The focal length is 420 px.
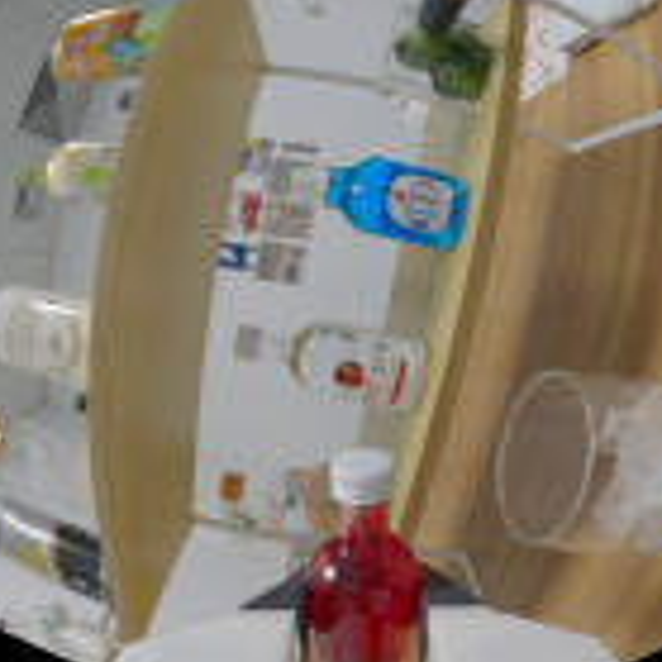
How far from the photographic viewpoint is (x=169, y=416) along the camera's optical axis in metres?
0.295

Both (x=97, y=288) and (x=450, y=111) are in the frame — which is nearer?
(x=97, y=288)

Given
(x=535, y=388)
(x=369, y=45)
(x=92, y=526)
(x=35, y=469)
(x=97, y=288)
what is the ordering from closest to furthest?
1. (x=535, y=388)
2. (x=97, y=288)
3. (x=35, y=469)
4. (x=92, y=526)
5. (x=369, y=45)

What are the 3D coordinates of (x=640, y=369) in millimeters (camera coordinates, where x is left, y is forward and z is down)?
(-210, 225, 21)

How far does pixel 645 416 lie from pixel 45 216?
2499mm

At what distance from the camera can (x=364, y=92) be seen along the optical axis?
6.077 feet

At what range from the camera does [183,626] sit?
0.951 metres

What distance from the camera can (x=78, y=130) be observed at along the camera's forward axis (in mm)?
1869

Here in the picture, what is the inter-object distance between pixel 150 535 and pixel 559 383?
11.33 inches

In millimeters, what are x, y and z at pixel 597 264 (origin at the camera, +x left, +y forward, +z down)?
(-224, 298, -62)

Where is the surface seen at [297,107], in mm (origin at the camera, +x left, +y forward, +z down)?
(178, 1868, -1128)

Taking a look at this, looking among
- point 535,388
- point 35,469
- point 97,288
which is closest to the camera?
point 535,388

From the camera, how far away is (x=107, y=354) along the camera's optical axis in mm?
184

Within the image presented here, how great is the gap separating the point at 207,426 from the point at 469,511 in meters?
1.889

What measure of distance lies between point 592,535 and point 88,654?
113.6cm

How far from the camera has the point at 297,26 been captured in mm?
1789

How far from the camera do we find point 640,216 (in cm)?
24.3

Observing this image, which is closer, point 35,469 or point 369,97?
point 35,469

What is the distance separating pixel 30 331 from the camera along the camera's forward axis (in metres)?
0.193

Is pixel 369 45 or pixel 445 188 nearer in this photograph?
pixel 445 188

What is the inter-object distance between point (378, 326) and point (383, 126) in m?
1.010

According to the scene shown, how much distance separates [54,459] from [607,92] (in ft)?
1.798

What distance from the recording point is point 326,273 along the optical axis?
1.994m
